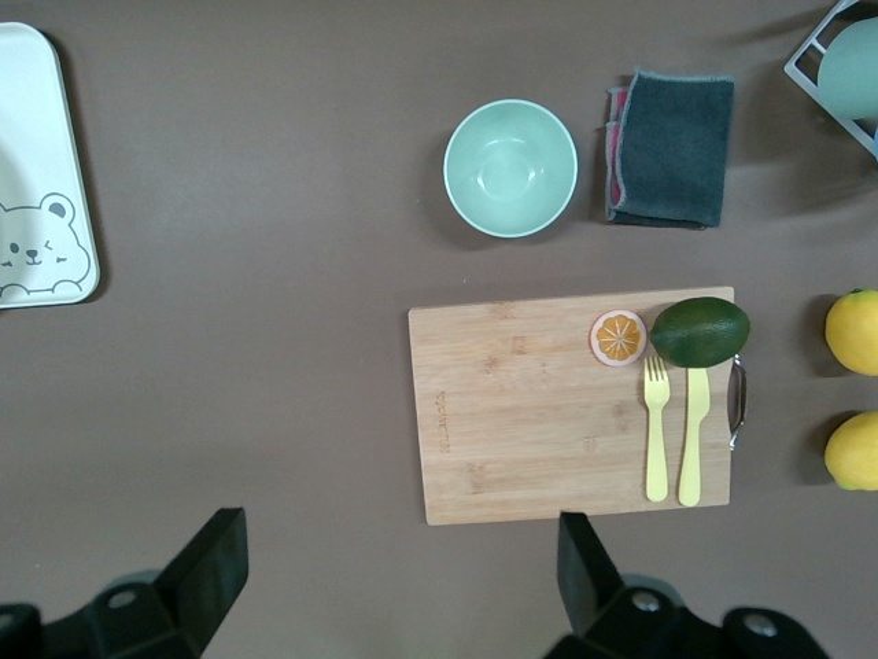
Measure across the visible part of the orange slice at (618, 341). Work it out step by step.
Real size: about 5.6 cm
Edge pixels: (618, 310), (618, 365)
Apparent size = 365 - 310 = 55 px
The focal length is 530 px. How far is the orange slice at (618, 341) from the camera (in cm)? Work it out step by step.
Distance from the camera = focal length * real size / apparent size = 530 * 5.6 / 55 = 54.0 cm
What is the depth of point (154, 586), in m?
0.113
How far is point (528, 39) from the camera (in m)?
0.505
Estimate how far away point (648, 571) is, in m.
0.595
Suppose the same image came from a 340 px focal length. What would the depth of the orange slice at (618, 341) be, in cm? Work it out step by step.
Distance from the camera = focal length * real size / apparent size = 340 * 5.6 / 55 = 34.6 cm
